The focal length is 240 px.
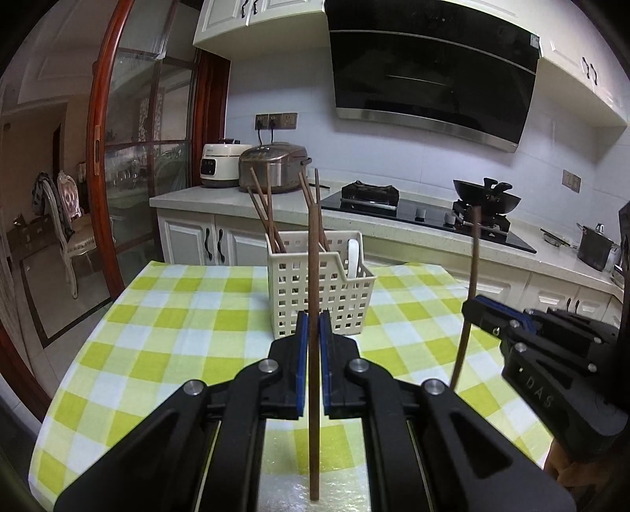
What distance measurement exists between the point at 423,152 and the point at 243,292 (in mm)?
1067

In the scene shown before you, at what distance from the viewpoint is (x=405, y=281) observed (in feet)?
1.830

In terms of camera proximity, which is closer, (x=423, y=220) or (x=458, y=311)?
(x=458, y=311)

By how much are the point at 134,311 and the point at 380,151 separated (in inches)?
46.81

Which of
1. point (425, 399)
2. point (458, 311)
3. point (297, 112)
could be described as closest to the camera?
point (425, 399)

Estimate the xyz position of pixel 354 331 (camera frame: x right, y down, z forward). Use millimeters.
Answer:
(65, 115, 375)

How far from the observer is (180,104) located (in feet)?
3.484

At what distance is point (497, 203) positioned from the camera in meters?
0.665

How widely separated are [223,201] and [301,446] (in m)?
0.810

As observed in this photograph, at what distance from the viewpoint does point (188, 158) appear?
128.0 cm

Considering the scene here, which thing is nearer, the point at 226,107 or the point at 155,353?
the point at 155,353

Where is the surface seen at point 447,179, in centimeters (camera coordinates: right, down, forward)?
(67.1, -40.1, 104.3)

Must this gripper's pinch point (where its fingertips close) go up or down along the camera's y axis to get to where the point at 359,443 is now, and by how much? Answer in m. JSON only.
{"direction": "down", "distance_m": 0.165}

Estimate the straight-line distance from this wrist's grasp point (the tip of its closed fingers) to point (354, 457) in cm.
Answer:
18.7

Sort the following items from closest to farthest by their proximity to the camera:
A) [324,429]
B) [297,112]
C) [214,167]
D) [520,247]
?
[324,429] < [520,247] < [214,167] < [297,112]

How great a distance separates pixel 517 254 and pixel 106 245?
1.585 meters

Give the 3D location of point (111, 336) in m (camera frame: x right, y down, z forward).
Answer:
(-0.346, 0.133, 0.292)

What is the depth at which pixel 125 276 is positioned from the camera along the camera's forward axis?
0.985m

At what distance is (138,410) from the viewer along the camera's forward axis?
19.5 centimetres

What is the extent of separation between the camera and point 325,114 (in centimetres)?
111.1

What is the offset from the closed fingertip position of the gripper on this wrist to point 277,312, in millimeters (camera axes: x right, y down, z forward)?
(-49, 37, 189)

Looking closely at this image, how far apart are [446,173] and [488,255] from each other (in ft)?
2.118

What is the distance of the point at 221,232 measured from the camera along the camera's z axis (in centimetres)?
86.9

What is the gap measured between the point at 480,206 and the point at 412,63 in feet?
2.117

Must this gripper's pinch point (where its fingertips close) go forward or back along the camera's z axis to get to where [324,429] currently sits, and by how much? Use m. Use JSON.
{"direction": "forward", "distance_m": 0.093}

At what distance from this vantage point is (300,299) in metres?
0.320
